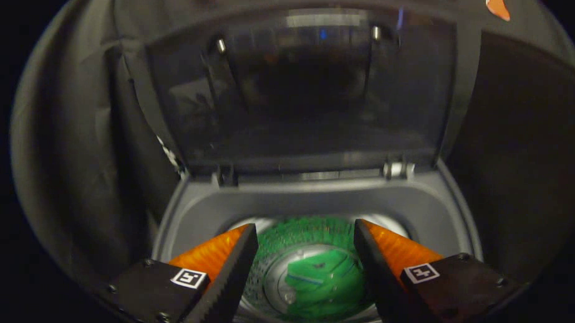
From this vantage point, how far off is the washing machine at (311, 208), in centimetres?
26.9 cm

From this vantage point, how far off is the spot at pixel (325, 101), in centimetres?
20.9 cm

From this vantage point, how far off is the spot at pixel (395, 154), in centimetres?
24.2 cm

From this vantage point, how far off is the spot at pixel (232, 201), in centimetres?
26.8 cm

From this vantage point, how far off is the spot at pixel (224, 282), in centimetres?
7.6 cm

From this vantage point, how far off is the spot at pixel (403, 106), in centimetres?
19.9 cm

